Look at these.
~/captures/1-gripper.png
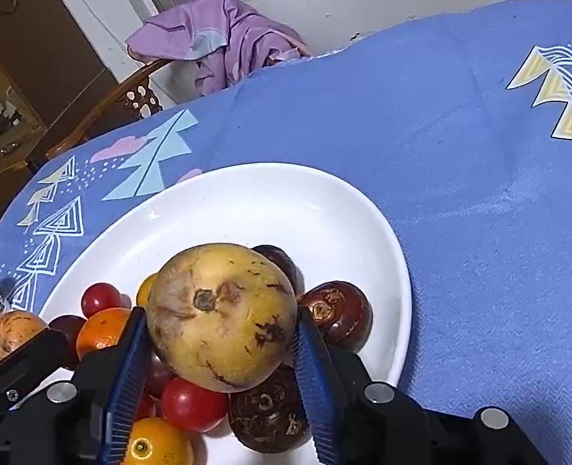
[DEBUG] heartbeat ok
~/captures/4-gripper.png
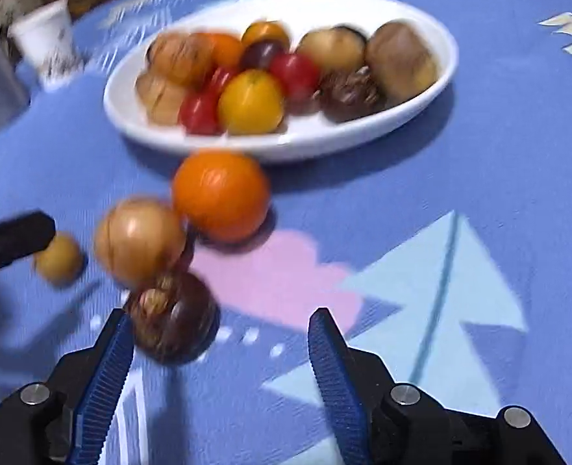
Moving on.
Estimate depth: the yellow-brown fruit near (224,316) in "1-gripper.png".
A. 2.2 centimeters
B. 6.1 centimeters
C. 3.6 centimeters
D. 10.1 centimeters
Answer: D
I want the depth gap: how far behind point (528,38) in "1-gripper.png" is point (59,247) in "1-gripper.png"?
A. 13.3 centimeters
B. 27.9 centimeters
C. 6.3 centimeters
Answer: C
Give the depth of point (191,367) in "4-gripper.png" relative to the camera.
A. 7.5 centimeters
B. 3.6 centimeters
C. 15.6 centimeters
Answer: C
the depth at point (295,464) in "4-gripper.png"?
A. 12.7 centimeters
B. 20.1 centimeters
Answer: A
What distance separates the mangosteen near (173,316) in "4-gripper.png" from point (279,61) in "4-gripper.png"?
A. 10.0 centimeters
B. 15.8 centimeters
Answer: B
